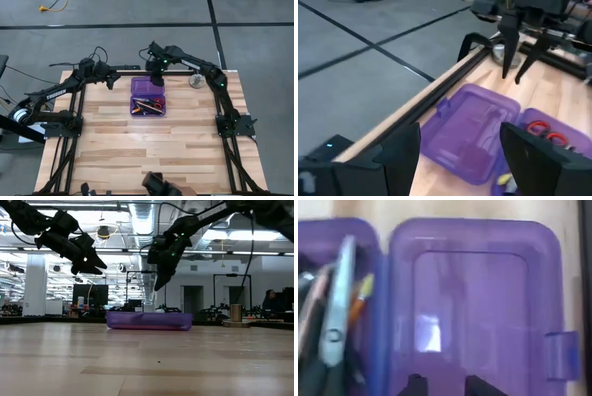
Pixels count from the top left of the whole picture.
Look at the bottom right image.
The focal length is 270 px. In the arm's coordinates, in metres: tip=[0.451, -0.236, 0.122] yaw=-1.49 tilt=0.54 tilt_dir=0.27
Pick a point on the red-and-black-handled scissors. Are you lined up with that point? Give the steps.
Red-and-black-handled scissors: at (325, 367)
Where the gripper would land: (448, 384)
Offset right in the image ~ -0.100 m
Offset up in the image ~ 0.013 m
Image right, in the arm's axes = (cos(yaw), sin(yaw)) = (cos(-1.49), sin(-1.49)) = (0.081, -0.997)
Image up, in the arm's axes = (-sin(yaw), cos(yaw)) = (0.997, 0.081)
Move = offset right * image right + offset up * image up = -0.100 * (0.081, -0.997) + 0.013 * (0.997, 0.081) = (0.005, 0.101) m
New position = tip + move = (0.451, -0.236) + (0.005, 0.101) = (0.456, -0.135) m
Distance to move = sqrt(0.005**2 + 0.101**2) = 0.101 m
Lined up (within 0.02 m)? 0.101 >= 0.02, so no
